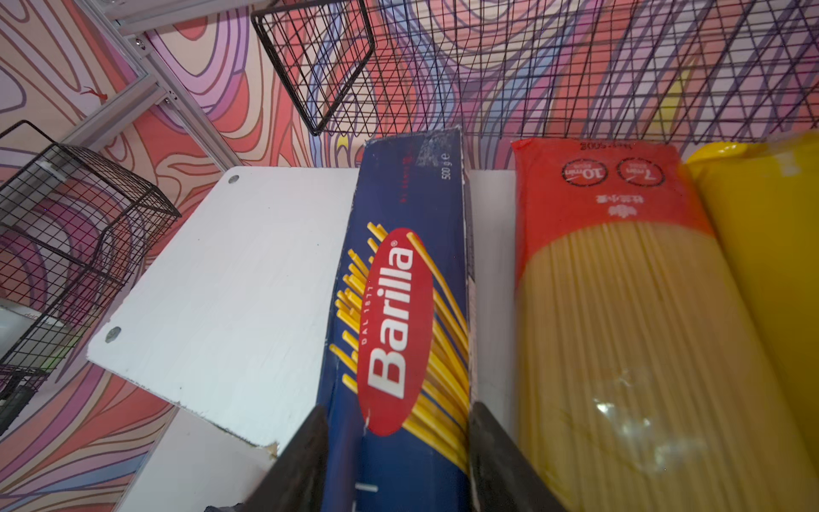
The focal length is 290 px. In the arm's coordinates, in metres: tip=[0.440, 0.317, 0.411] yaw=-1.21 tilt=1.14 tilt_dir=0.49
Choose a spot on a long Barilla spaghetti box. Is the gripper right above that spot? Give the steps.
Long Barilla spaghetti box: pixel (393, 385)
Spot straight below the gripper: (395, 422)
Offset right in the image ≈ 0.000 m
Offset up in the image ≈ 0.012 m
Image right, in the arm's axes = (cos(yaw), sin(yaw)) = (cos(-1.21), sin(-1.21)) = (0.353, -0.936)
Image up, in the arm's axes = (-sin(yaw), cos(yaw)) = (0.936, 0.353)
Move = offset right × image right + offset up × image up = 0.000 × (0.353, -0.936) + 0.012 × (0.936, 0.353) = (0.011, 0.004) m
New position = tip + move = (0.440, 0.317) + (0.011, 0.004) = (0.451, 0.321) m
Length of the move = √(0.011² + 0.004²) = 0.012 m
Lined up (within 0.02 m)? 0.012 < 0.02, so yes
